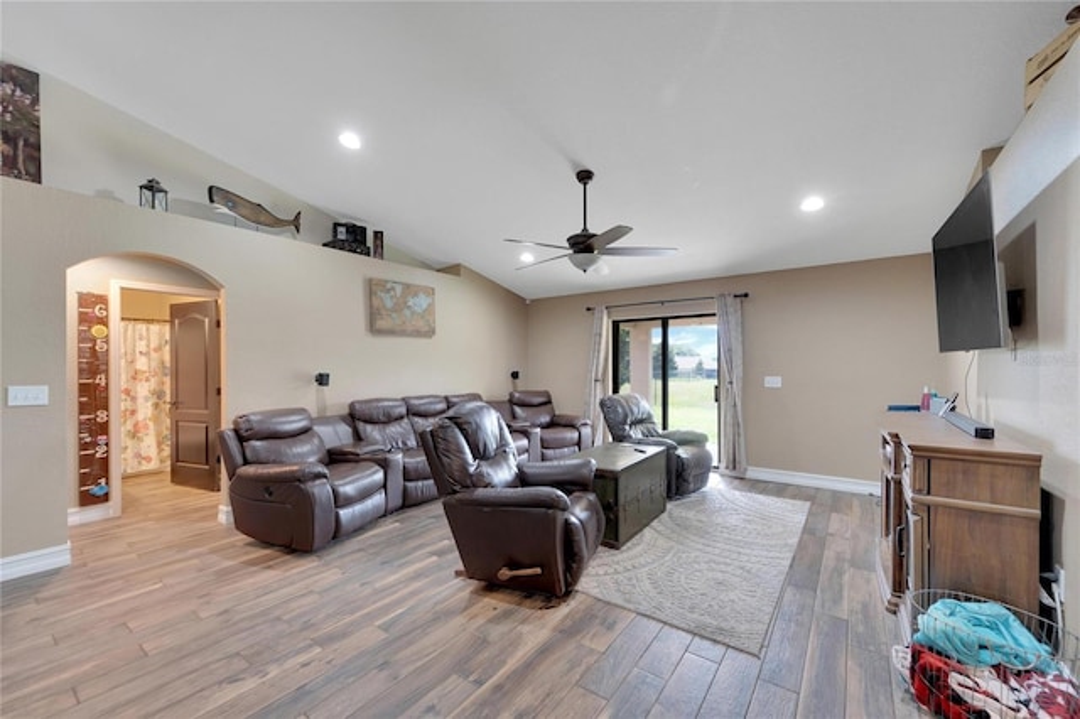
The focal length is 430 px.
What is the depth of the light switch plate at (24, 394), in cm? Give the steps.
Endpoints: (6, 396), (49, 395)
True size ≈ 29.4 cm
Size in the image = √((49 - 6)² + (396 - 395)²) = 43 px
Distance from the camera = focal length · true size / size in the image = 430 · 29.4 / 43 = 294.0 cm
